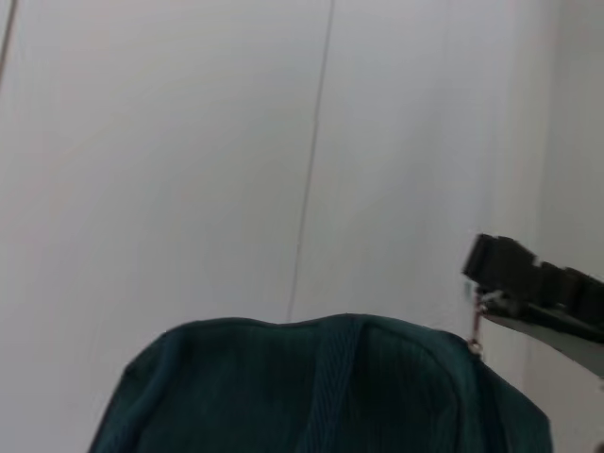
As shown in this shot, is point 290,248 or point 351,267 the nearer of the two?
point 290,248

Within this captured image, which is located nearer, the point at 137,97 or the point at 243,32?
the point at 137,97

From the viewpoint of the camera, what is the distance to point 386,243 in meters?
0.84

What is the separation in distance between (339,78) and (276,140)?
0.15 m

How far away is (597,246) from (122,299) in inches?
52.64

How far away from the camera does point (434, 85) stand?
3.128 ft

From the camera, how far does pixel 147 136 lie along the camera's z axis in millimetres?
493

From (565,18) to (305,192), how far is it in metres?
1.32

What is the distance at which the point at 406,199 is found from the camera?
35.03 inches

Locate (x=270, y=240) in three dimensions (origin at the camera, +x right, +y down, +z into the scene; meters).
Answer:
(-0.028, 0.012, 0.629)

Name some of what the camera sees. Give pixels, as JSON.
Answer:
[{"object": "webbing strap", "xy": [331, 387]}, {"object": "bag", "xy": [311, 395]}]

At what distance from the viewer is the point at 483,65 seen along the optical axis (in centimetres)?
113.6

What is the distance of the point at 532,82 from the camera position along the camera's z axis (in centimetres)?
141.2

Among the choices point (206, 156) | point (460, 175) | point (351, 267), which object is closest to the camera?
point (206, 156)

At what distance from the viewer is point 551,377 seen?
4.789ft

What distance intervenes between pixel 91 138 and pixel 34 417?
212 mm

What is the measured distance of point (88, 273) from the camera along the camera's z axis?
0.45m

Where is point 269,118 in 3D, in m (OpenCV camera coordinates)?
(-0.028, -0.120, 0.620)
